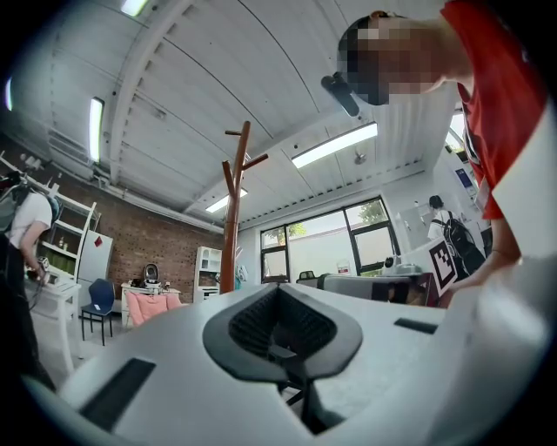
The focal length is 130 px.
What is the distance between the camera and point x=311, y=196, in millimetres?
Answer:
Its depth is about 3221 mm.
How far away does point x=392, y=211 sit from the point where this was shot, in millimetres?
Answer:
Maybe 2377 mm.
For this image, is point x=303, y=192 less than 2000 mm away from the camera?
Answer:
No.
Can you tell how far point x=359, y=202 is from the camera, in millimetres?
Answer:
Maybe 2991 mm.
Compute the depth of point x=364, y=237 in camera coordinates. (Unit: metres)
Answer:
2.766 m, roughly.
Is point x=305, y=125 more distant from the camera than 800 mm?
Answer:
Yes.
